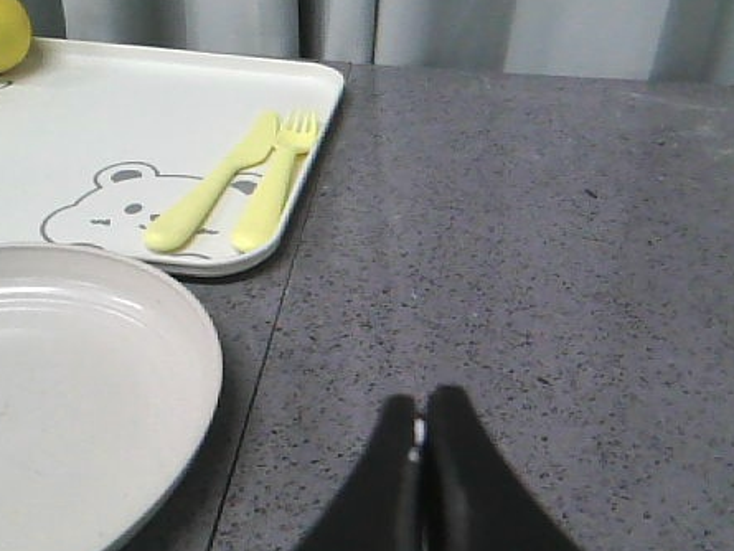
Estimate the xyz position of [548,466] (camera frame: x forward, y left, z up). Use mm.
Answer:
(319, -71, -74)

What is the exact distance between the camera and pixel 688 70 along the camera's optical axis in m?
0.671

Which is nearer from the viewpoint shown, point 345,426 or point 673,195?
point 345,426

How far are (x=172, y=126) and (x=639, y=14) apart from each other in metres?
0.373

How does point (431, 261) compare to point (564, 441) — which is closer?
point (564, 441)

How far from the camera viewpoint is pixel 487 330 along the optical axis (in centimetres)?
38.5

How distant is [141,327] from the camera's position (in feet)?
1.221

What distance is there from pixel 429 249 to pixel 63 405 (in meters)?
0.196

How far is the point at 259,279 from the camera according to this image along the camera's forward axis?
416 millimetres

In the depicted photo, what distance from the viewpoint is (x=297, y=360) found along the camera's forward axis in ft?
1.204

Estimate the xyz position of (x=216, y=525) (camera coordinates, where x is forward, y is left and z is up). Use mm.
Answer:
(297, 52, -88)

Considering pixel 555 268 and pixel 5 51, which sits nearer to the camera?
pixel 555 268

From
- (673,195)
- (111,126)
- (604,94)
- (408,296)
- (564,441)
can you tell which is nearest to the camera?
(564,441)

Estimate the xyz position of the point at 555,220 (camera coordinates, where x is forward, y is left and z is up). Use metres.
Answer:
(0.469, -0.110, 0.032)

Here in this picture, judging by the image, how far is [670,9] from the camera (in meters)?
0.626

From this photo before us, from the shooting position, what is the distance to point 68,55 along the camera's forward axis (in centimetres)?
63.4

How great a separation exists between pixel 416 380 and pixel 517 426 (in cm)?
4.9

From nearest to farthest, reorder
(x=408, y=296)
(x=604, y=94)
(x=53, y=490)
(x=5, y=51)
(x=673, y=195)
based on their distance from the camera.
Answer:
(x=53, y=490) < (x=408, y=296) < (x=673, y=195) < (x=5, y=51) < (x=604, y=94)

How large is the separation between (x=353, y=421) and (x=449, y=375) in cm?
5.0

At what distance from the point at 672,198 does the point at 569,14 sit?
0.226 metres

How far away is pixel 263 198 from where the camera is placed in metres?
0.458

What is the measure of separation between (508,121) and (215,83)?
0.220 meters

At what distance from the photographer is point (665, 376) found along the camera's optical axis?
36.1cm
